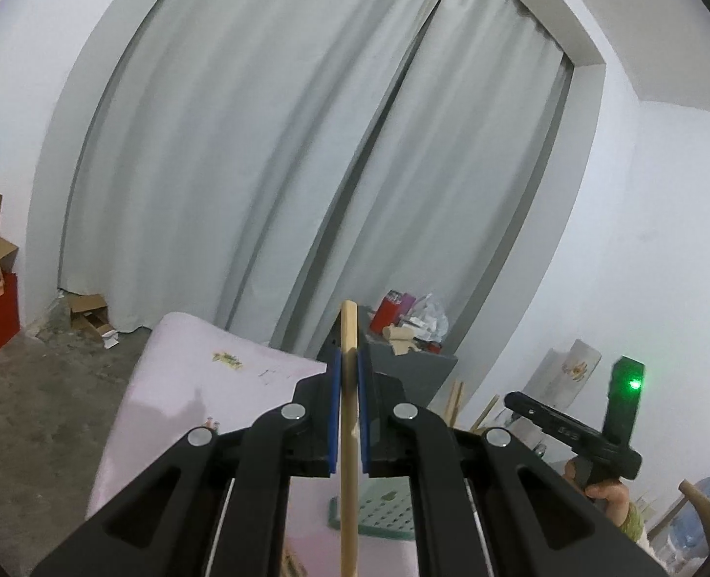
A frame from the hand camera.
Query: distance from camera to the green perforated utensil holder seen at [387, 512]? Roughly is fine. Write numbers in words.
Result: twenty-nine centimetres
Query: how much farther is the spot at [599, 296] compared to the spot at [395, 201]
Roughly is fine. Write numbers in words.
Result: twenty-six centimetres
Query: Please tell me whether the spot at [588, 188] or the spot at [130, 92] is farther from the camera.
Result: the spot at [588, 188]
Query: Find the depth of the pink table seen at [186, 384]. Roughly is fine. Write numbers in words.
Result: forty-three centimetres
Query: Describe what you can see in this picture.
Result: Black gripper jaws hold a thin wooden stick over a pale pink table, with tall grey curtains behind and a hand holding a black device with a green light on the right.
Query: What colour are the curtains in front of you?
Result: Light grey
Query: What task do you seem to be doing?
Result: I seem to be picking up wooden sticks and putting them in a green perforated holder.
